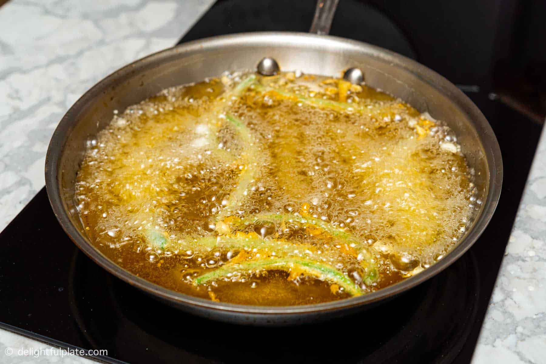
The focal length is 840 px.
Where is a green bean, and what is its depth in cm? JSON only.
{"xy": [227, 244], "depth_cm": 51.8}
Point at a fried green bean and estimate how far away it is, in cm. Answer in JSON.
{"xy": [287, 267], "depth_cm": 50.5}
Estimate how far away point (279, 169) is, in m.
0.576
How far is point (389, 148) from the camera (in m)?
0.596
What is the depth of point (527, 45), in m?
0.703
